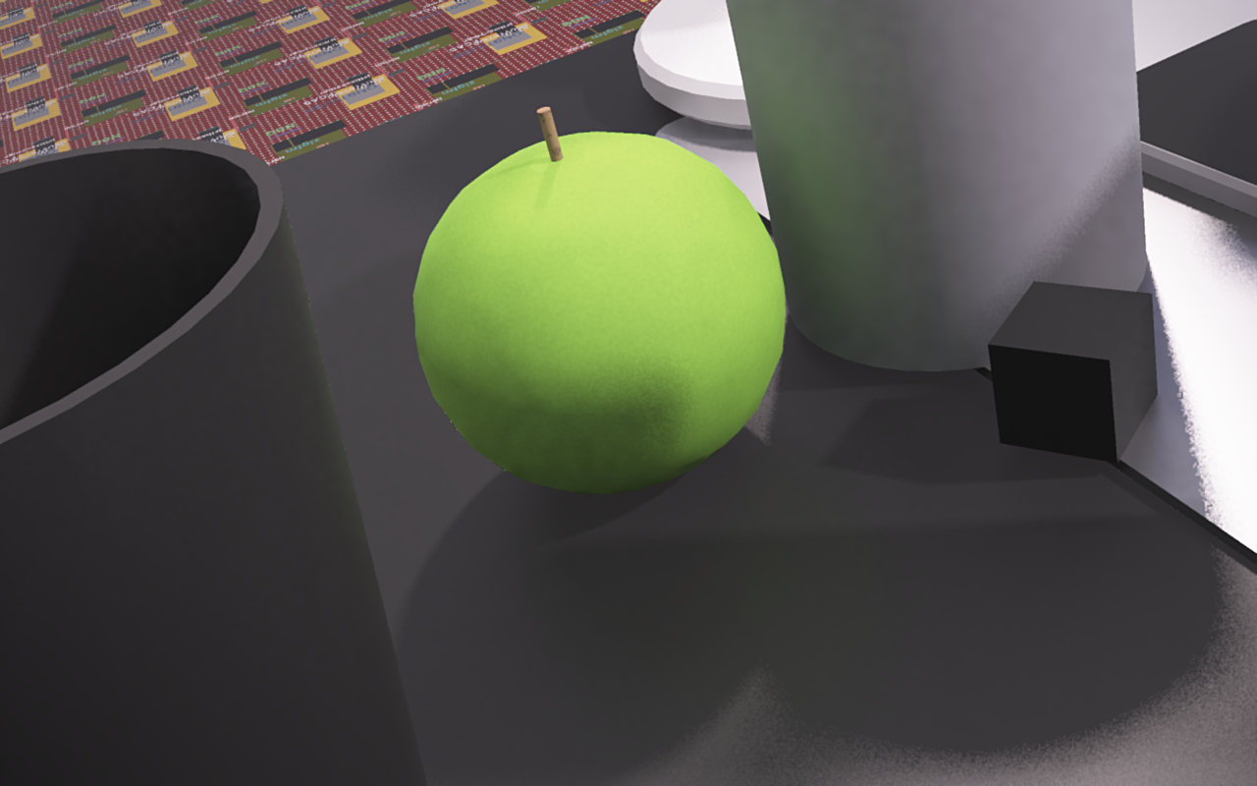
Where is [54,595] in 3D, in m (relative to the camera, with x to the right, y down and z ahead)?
(-0.063, 0.022, 0.171)

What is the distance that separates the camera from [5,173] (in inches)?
9.06

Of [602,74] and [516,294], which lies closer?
[516,294]

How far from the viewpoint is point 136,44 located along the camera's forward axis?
358.5 centimetres

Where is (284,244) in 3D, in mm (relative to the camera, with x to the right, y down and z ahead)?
(-43, -18, 192)

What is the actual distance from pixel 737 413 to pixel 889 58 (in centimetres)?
7.2

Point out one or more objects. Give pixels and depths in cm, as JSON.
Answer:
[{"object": "block", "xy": [1074, 369], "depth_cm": 27.9}]

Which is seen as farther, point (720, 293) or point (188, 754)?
point (720, 293)

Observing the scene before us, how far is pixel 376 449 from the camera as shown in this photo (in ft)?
1.164

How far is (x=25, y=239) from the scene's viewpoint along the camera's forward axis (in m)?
0.234

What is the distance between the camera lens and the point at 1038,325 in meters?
0.288

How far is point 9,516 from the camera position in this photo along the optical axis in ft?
0.535

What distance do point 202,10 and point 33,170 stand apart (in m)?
3.702

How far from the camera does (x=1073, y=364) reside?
0.913ft

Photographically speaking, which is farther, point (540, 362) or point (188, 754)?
point (540, 362)

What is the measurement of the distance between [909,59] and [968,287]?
5.0 centimetres

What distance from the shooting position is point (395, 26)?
324.7cm
